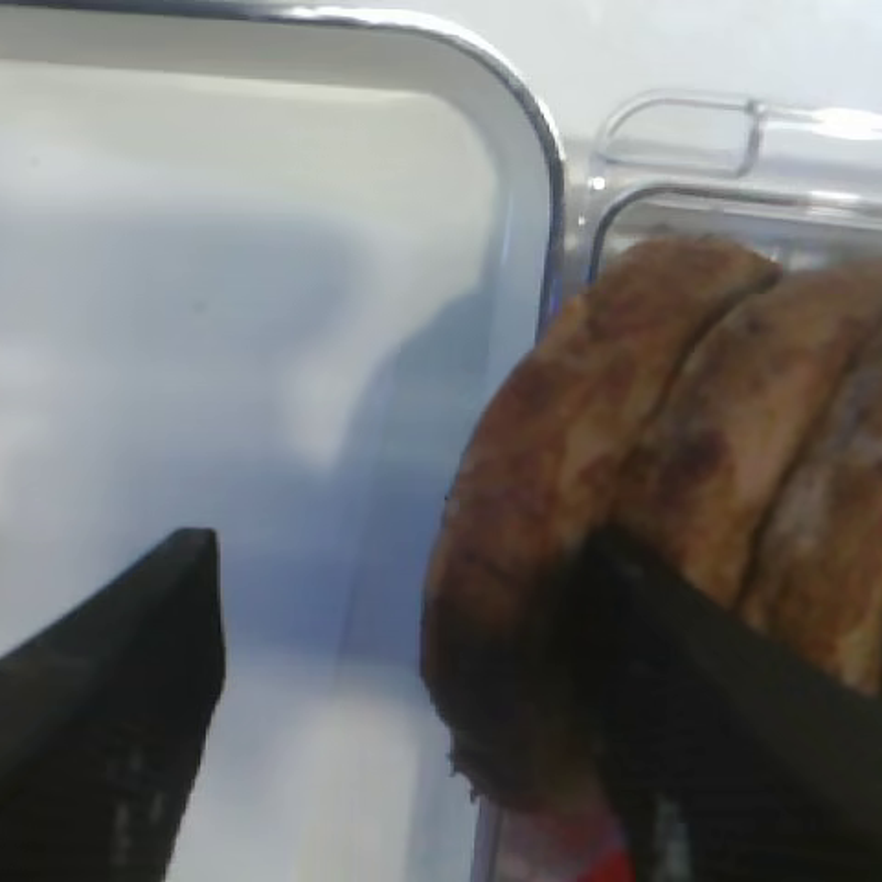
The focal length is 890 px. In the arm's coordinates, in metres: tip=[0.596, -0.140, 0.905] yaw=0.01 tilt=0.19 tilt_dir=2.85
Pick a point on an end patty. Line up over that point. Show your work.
End patty: at (541, 550)
Going straight down, the gripper lands at: (462, 431)
Gap right in the image ≈ 0.018 m
Gap up in the image ≈ 0.012 m, after correcting for the viewing angle (in raw pixels, the point is below the landing spot)
Image right, in the arm's axes = (cos(yaw), sin(yaw)) = (cos(0.01), sin(0.01)) = (1.000, 0.010)
Image up, in the arm's axes = (-sin(yaw), cos(yaw)) = (-0.010, 1.000)
Move = gap right · image right + gap up · image up = 0.018 · (1.000, 0.010) + 0.012 · (-0.010, 1.000) = (0.018, 0.012) m
Target = tip + move = (0.596, -0.140) + (0.018, 0.012) = (0.614, -0.128) m
Length of the move = √(0.018² + 0.012²) = 0.022 m
Lined up before moving (within 0.02 m)? 0.022 ≥ 0.02, so no
